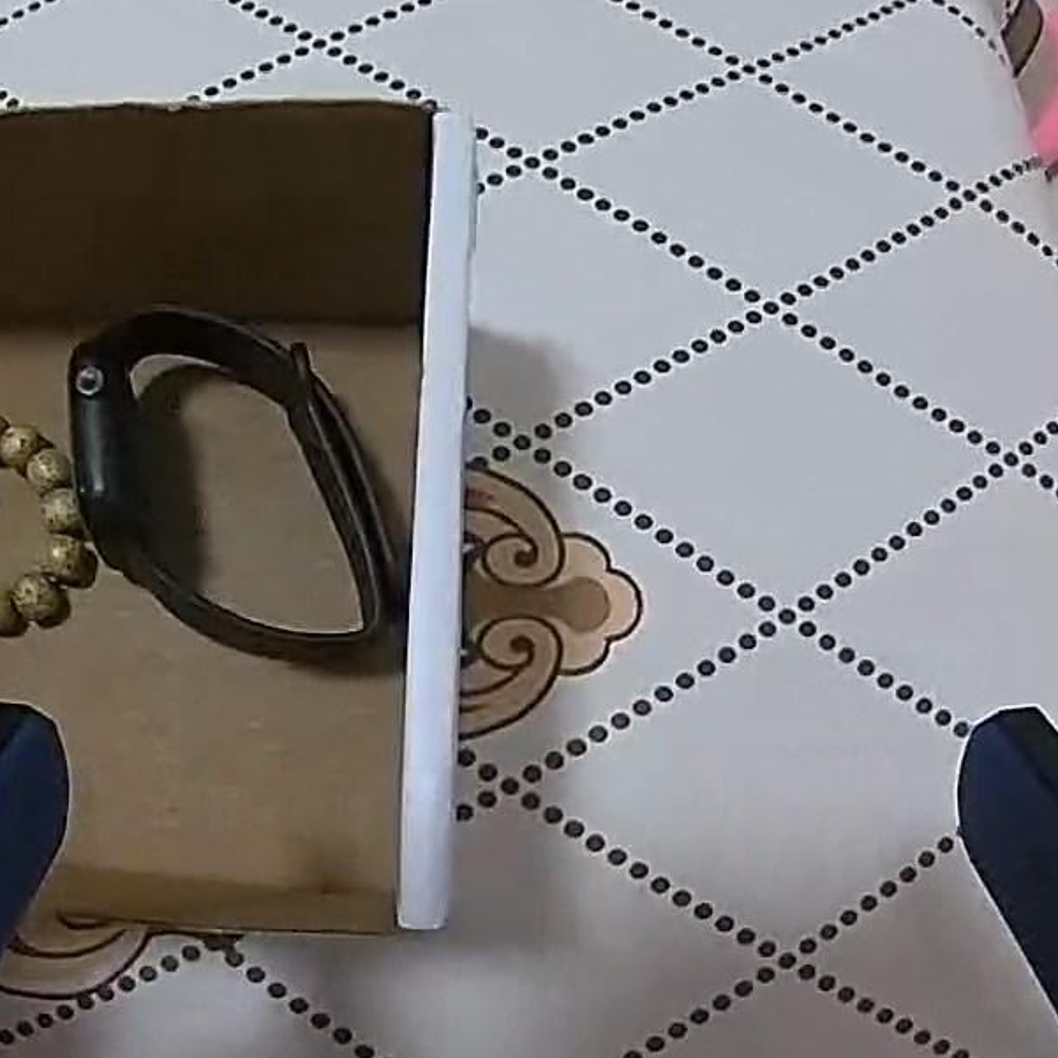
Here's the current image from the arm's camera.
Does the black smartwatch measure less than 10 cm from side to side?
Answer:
Yes
